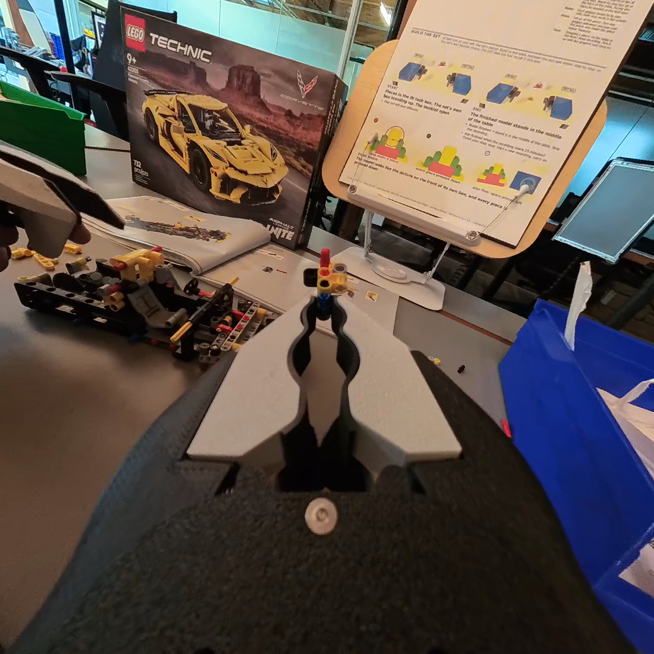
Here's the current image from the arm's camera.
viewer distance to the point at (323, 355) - 12in
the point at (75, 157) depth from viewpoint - 20in
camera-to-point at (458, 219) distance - 16in
